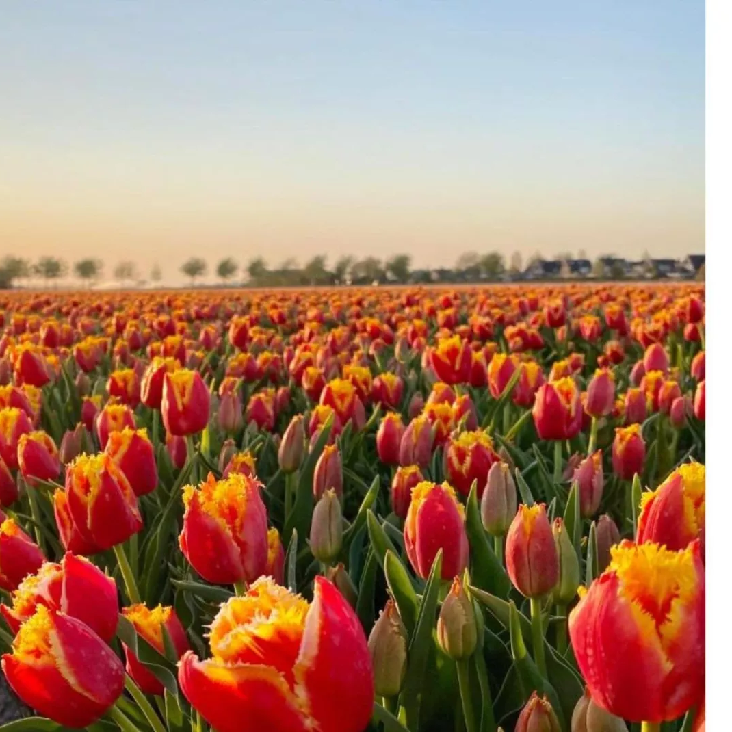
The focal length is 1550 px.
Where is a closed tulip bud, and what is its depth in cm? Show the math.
Location: (645, 633)
Endpoints: (636, 719), (652, 545)
Size in the image = √((652 − 636)² + (719 − 545)²) = 175 px
Actual size ≈ 7.1 cm
Depth = focal length × actual size / size in the image = 1550 × 7.1 / 175 = 62.9 cm
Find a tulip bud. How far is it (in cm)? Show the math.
Location: (388, 652)
Endpoints: (388, 696), (389, 600)
Size in the image = √((389 − 388)² + (696 − 600)²) = 96 px
Actual size ≈ 4.5 cm
Depth = focal length × actual size / size in the image = 1550 × 4.5 / 96 = 72.7 cm
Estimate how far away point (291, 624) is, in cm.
63.6
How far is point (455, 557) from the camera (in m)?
0.801
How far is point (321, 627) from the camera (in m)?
0.633
